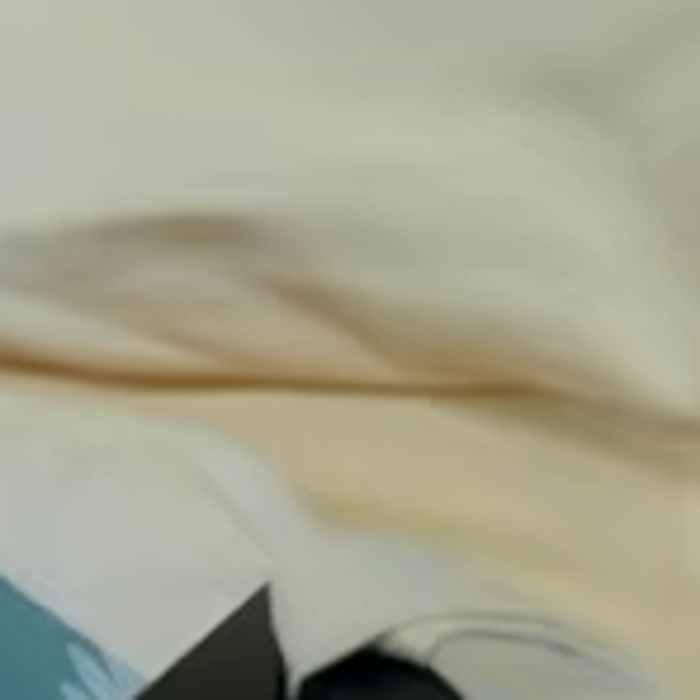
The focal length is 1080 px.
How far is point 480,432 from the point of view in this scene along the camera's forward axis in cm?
24.6

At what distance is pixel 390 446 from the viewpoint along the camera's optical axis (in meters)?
0.26

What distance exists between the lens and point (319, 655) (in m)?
0.17

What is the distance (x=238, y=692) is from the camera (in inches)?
5.52

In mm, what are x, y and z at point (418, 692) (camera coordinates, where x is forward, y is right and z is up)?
(142, 9, -45)

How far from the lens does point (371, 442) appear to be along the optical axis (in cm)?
26.3

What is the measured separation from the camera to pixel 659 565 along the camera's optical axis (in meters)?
0.23

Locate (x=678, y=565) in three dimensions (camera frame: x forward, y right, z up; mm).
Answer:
(227, 68, -45)

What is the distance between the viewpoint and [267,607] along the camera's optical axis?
0.17 m

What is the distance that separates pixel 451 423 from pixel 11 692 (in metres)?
0.24

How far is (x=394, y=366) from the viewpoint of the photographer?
25.1 cm

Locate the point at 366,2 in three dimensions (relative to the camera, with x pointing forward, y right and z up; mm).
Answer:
(226, 3, 71)

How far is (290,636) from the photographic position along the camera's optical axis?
0.571 feet
